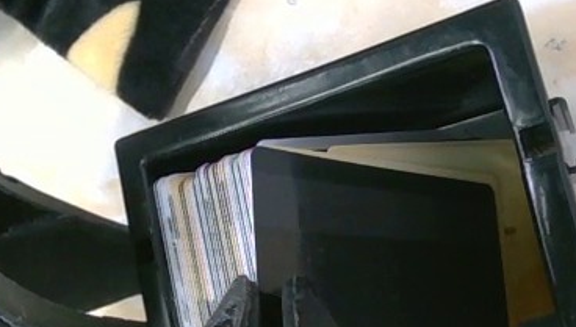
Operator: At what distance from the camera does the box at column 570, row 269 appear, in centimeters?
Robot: approximately 14.7 cm
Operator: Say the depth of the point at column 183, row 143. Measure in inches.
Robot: approximately 7.6 in
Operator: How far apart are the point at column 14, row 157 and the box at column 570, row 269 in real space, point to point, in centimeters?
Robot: approximately 26.6 cm
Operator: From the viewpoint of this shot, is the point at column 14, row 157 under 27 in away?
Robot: yep
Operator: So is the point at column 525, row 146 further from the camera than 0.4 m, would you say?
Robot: nope
